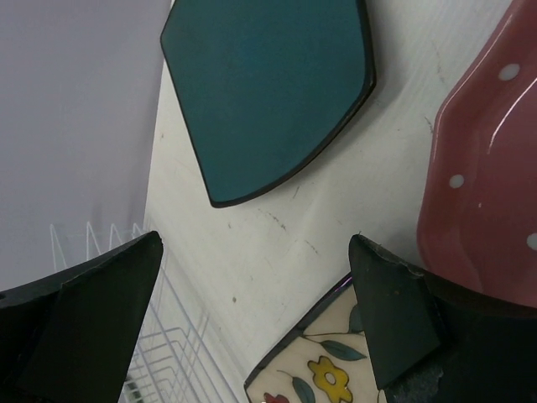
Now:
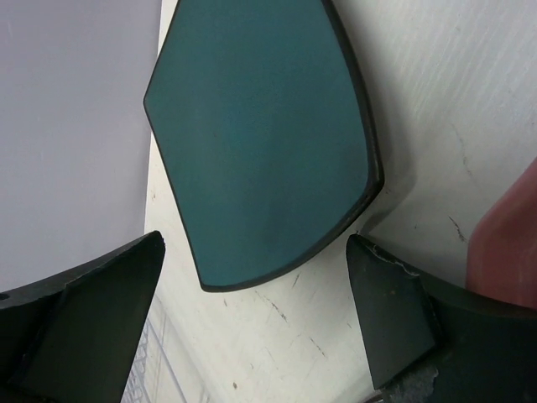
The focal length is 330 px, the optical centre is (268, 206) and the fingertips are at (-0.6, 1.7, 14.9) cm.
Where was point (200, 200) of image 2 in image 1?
[213, 127]
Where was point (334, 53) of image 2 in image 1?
out of view
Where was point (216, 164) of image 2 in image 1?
[230, 93]
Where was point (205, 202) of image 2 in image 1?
[218, 128]
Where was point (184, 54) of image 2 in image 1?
out of view
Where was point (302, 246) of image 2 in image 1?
[306, 151]
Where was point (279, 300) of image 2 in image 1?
[280, 213]
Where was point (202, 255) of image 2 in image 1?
[213, 175]
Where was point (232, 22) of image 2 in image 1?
out of view
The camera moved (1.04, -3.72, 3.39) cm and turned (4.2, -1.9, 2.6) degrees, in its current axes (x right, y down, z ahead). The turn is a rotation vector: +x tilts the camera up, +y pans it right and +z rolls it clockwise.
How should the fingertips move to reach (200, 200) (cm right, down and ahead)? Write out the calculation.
In image 1: (213, 127)
Lens distortion: small
With the camera's turn undone = (213, 127) rotated by (-4.2, 1.9, -2.6) degrees = (222, 155)
Disparity in y = 155 − 200 = -45 px
Pixels from centre = 155 − 206 = -51 px
Depth = (focal length × move down − pixels from centre × move ahead) / disparity = (330 × (-3.72) − (-51) × 3.39) / (-45) = (-1227.6 − (-172.89)) / (-45) = -1054.71 / (-45) = 23.4 cm
Right of the camera = (x − centre x) × depth / focal length = (200 − 268) × 23.4 / 330 = -4.8 cm
Down from the camera = (y − centre y) × depth / focal length = (200 − 206) × 23.4 / 330 = -0.4 cm
Offset = (right, down, depth) − fingertips = (-4.8, -0.4, 23.4) − (-0.6, 1.7, 14.9) = (-4.2, -2.1, 8.5) cm
Between the fingers? no
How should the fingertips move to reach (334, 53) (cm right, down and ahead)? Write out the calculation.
In image 1: out of view, so can't triangulate
Estimated depth ≈ 13.0 cm
Right of the camera = (x − centre x) × depth / focal length = (334 − 268) × 13.0 / 330 = 2.6 cm
Down from the camera = (y − centre y) × depth / focal length = (53 − 206) × 13.0 / 330 = -6.0 cm
Offset = (right, down, depth) − fingertips = (2.6, -6.0, 13.0) − (-0.6, 1.7, 14.9) = (3.2, -7.7, -1.9) cm
Between the fingers? no
